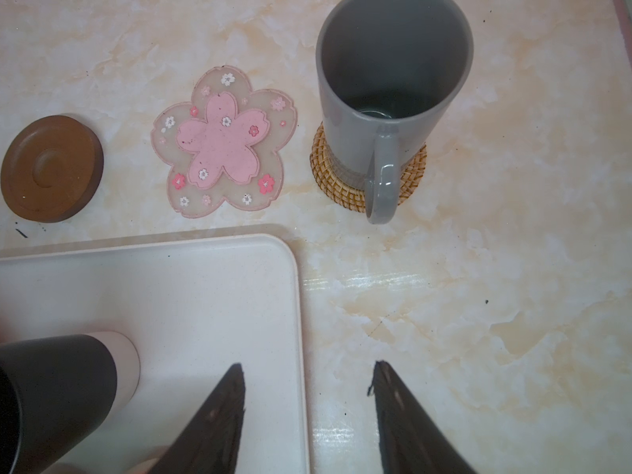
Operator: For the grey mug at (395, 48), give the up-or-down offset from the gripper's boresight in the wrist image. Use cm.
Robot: 10.8 cm up
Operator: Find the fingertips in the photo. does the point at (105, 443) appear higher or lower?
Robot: lower
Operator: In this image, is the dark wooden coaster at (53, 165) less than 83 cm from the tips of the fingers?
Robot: yes
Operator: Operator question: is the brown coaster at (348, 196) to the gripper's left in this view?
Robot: no
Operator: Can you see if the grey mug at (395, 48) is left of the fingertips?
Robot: no
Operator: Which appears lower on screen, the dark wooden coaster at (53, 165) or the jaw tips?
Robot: the jaw tips
